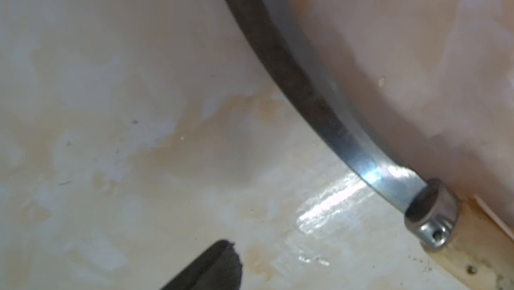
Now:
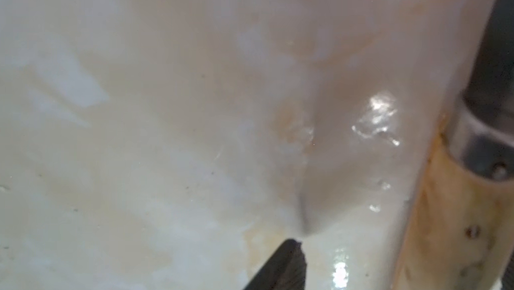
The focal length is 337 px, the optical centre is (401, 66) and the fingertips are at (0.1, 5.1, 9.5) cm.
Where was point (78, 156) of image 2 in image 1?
out of view
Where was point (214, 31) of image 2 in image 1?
[202, 211]
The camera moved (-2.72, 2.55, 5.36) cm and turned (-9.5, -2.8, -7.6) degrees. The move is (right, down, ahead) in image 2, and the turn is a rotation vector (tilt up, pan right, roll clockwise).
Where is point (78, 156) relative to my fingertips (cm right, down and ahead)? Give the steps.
Same point in image 1: out of view, so can't triangulate
Depth by eye ≈ 9.9 cm
Right of the camera ≈ -9.5 cm
Down from the camera ≈ 2.5 cm
Offset = (right, down, depth) - fingertips = (-9.5, 2.5, 9.9) - (0.1, 5.1, 9.5) = (-9.6, -2.6, 0.4) cm
Would the fingertips close on that exact spot? no
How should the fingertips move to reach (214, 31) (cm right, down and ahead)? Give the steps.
Same point in image 1: (202, 211)
Lens distortion: small, but non-square pixels can throw off triangulation
Depth by eye ≈ 7.6 cm
Right of the camera = (x - centre x) * depth / focal length = (214 - 401) * 7.6 / 337 = -4.2 cm
Down from the camera = (y - centre y) * depth / focal length = (31 - 66) * 7.6 / 337 = -0.8 cm
Offset = (right, down, depth) - fingertips = (-4.2, -0.8, 7.6) - (0.1, 5.1, 9.5) = (-4.3, -5.9, -1.9) cm
Would the fingertips close on that exact spot? no
